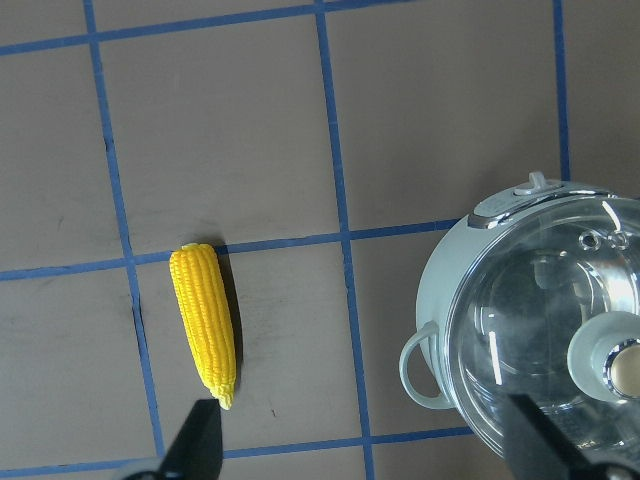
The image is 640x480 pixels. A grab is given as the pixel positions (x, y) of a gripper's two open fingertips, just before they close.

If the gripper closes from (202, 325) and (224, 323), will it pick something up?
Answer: No

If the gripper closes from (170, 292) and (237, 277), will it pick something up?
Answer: Yes

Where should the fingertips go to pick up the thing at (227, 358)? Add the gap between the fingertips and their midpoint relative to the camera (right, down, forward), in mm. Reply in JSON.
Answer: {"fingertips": [[183, 330], [242, 319]], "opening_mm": 67, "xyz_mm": [-121, 94, 504]}

